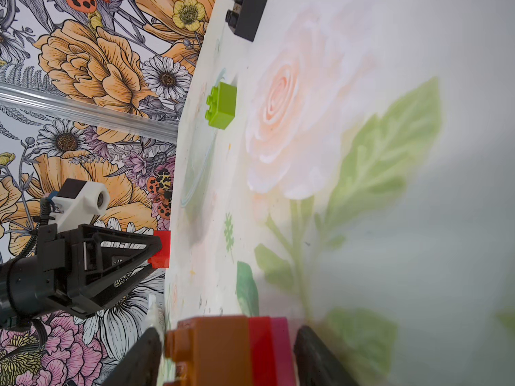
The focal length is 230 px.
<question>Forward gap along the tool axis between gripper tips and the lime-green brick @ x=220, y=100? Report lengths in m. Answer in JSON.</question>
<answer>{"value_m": 0.189}</answer>
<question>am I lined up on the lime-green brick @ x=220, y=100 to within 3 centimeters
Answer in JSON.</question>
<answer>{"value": false}</answer>
